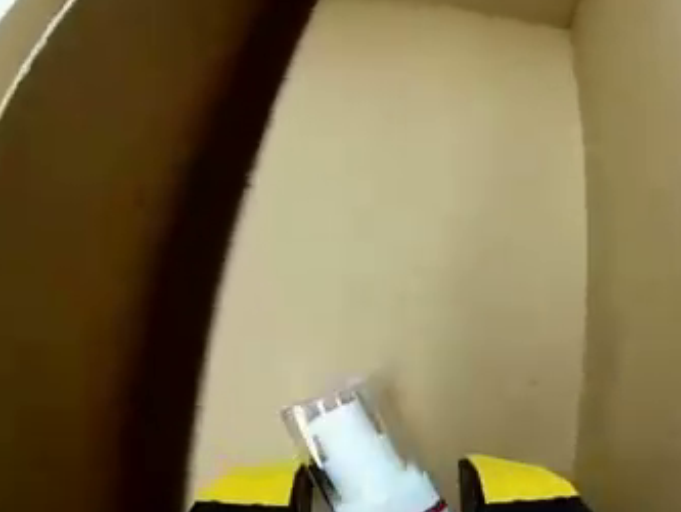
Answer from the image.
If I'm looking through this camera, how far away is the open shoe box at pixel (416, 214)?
Roughly 5.7 inches from the viewpoint.

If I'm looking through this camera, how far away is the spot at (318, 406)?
Roughly 4.6 inches from the viewpoint.

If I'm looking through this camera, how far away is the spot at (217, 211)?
Roughly 6.0 inches from the viewpoint.

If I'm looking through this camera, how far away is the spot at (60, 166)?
Roughly 3.5 inches from the viewpoint.

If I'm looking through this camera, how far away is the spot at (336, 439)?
Roughly 4.3 inches from the viewpoint.

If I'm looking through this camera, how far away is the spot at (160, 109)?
Roughly 4.9 inches from the viewpoint.

